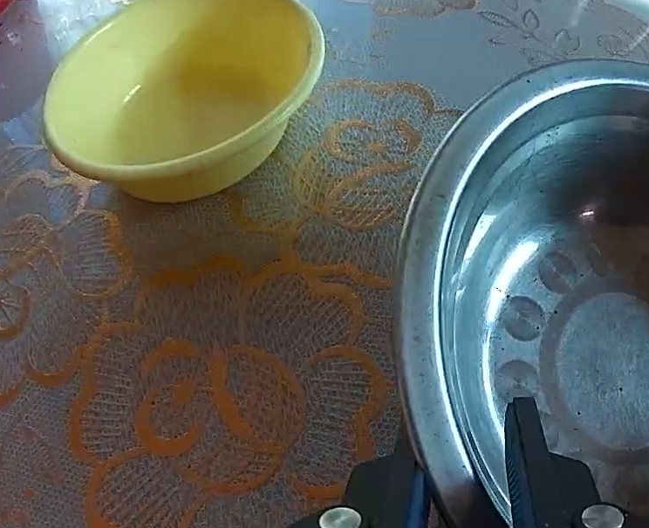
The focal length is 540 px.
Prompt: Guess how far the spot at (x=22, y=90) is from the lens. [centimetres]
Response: About 25.4 centimetres from the camera.

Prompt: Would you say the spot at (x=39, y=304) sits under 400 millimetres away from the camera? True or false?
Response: true

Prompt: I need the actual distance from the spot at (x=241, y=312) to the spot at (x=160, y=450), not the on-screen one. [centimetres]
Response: About 5.5 centimetres, straight-line.

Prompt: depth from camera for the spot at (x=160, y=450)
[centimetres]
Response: I'd estimate 16.2 centimetres.

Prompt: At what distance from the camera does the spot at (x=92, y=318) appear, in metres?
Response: 0.186 metres from the camera.

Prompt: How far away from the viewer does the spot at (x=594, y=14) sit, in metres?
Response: It's 0.266 metres away.

